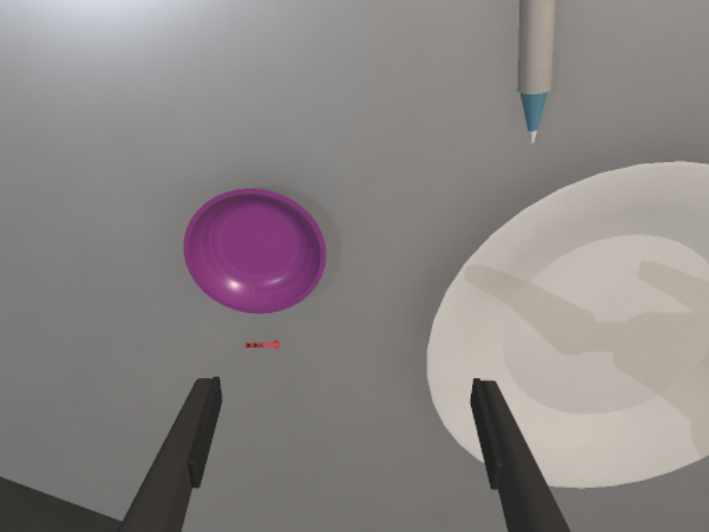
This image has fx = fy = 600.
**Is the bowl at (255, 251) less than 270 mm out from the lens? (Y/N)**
N

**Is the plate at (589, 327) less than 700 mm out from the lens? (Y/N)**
Y

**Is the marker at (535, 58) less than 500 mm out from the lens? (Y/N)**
Y

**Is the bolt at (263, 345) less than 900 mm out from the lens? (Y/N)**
Y

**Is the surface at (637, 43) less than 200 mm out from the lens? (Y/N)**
N

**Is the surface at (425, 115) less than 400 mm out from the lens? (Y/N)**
Y

